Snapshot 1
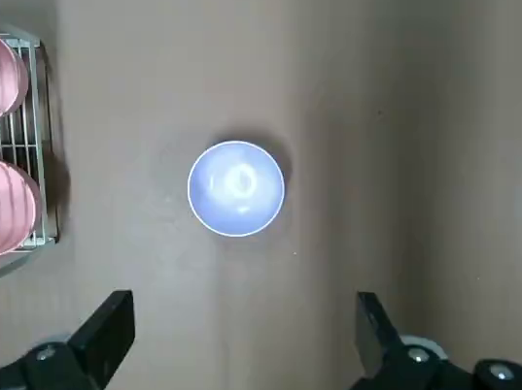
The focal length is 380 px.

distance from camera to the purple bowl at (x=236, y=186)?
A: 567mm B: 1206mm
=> A
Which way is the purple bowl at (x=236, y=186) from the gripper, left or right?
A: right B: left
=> B
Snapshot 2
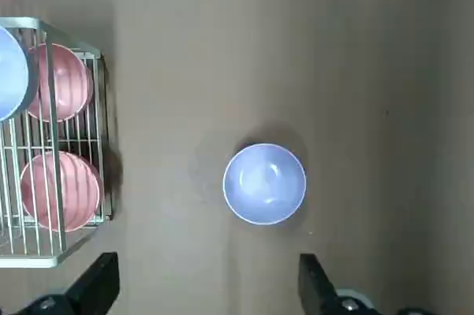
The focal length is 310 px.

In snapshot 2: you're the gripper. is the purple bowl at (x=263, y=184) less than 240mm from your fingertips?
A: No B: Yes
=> A
